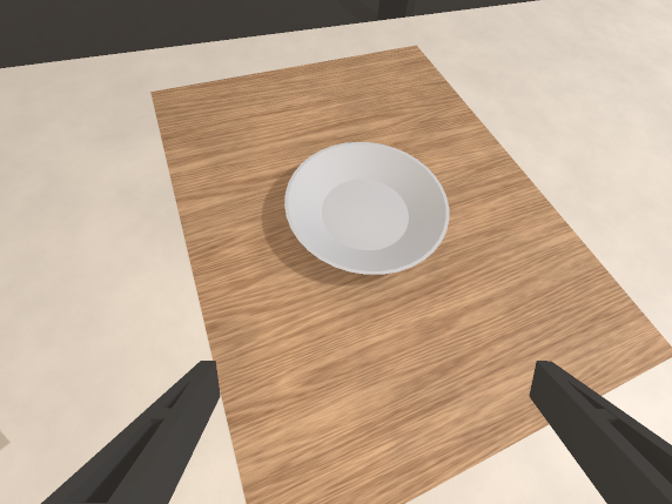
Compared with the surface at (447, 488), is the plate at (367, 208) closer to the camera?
No

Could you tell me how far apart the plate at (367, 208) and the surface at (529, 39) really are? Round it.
Looks like 40 centimeters.

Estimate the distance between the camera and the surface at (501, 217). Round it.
Roughly 32 centimeters from the viewpoint.

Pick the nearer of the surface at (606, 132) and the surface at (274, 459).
It looks like the surface at (274, 459) is nearer.

